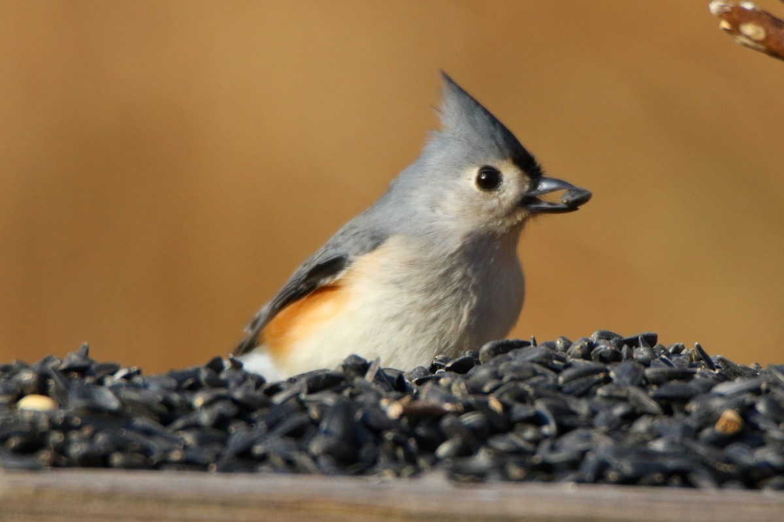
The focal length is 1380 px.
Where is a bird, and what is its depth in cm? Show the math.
Location: (417, 257)
Endpoints: (270, 379), (533, 156)
Size in pixels = √((533 - 270)² + (379 - 156)²) = 345 px
Actual size ≈ 7.3 cm
Distance from the camera = focal length × actual size / size in pixels = 1380 × 7.3 / 345 = 29.2 cm
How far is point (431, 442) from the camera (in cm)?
19.9
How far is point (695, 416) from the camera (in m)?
0.205
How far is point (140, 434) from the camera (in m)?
0.198
